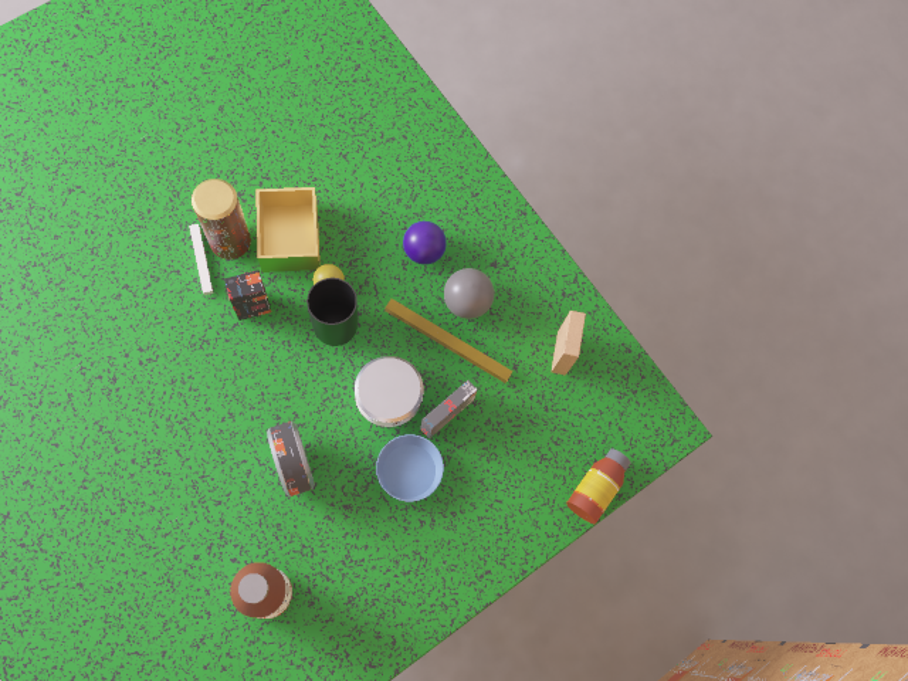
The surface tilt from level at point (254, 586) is 0°.
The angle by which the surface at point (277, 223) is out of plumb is 90°.
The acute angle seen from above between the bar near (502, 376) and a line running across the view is 31°.
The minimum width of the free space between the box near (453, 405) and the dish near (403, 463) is 0.7cm.
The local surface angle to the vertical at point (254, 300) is 1°.
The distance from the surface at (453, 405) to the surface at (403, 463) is 10.1cm.
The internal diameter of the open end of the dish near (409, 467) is 7.9cm.
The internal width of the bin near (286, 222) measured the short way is 6.8cm.
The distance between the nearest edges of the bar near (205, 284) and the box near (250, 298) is 2.9cm.
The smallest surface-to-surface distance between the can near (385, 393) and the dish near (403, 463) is 1.8cm.
